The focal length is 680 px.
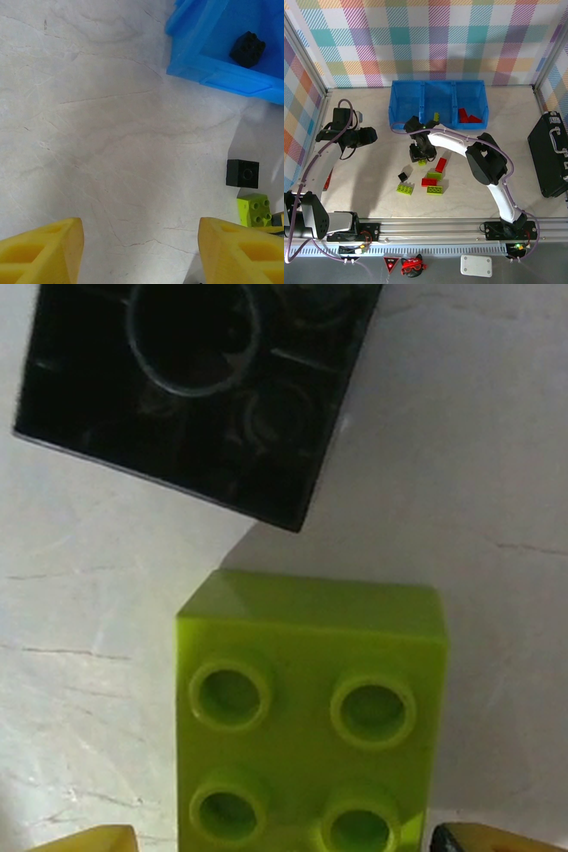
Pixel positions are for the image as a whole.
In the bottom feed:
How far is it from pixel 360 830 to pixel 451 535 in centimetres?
3.9

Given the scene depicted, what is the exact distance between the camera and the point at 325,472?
0.295ft

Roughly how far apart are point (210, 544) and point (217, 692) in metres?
0.024

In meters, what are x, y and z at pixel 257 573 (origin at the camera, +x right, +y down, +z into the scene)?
(-0.004, 0.001, 0.095)

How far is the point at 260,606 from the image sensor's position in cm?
8.2

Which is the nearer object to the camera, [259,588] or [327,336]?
[327,336]

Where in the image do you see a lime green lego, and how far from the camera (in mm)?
(308,794), 80 mm

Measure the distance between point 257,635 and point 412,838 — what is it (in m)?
0.032

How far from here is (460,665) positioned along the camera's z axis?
95 mm

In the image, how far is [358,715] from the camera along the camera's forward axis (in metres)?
0.076

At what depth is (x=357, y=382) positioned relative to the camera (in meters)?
0.086

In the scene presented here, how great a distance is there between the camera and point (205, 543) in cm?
9.5

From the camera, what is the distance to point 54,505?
0.317 feet

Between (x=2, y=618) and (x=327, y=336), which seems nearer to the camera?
(x=327, y=336)

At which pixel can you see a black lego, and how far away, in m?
(205,355), 0.066 m

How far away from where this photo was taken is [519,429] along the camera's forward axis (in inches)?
3.35

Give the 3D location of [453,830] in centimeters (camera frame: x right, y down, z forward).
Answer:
(2.1, 3.3, 8.3)

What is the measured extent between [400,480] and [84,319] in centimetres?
4.3
